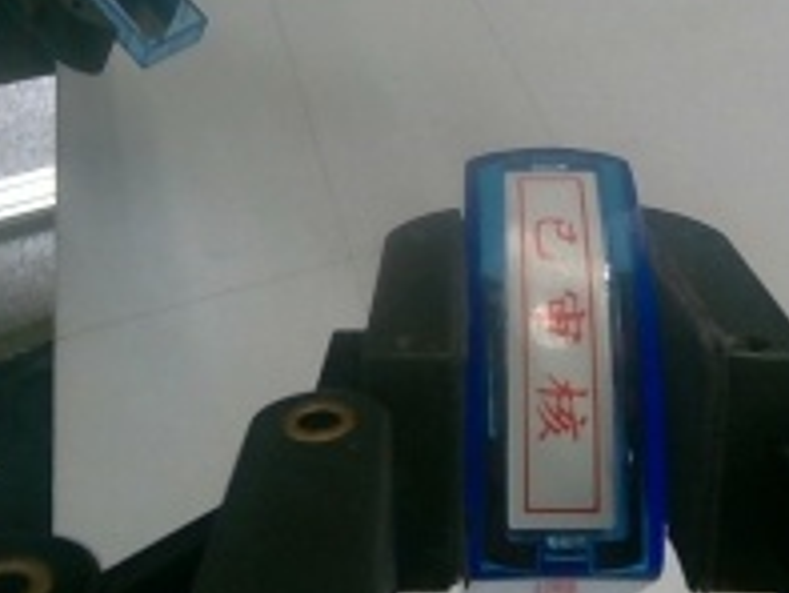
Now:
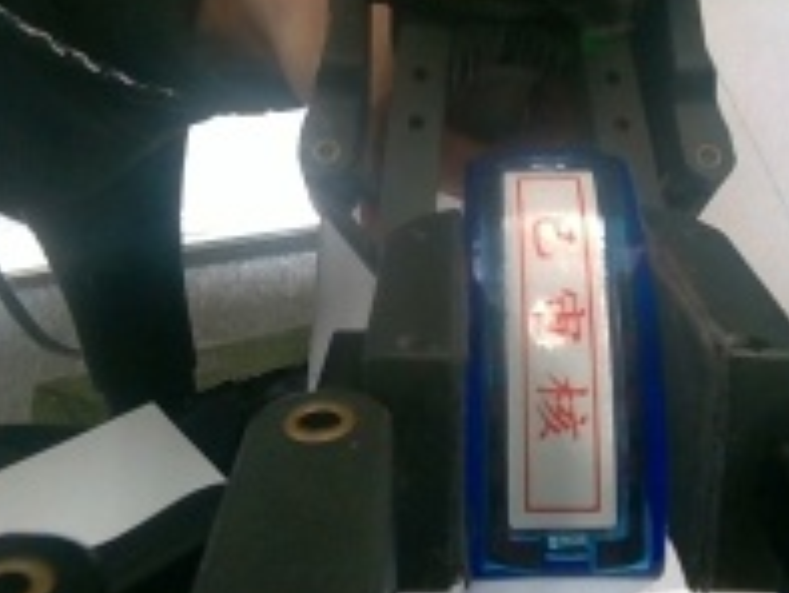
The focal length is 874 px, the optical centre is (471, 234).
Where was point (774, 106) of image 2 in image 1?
[521, 9]
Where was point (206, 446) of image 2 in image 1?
out of view
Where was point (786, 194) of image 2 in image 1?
[536, 94]
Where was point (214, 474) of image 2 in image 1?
out of view
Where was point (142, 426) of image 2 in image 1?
out of view
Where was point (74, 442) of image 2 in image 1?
out of view
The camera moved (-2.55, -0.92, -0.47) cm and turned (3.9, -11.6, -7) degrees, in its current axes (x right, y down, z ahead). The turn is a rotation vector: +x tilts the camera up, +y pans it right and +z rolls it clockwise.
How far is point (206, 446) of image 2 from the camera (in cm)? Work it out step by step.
In image 1: out of view, so can't triangulate
Depth ≈ 38.2 cm
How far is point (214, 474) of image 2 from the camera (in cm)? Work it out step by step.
In image 1: out of view, so can't triangulate
Depth ≈ 35.7 cm
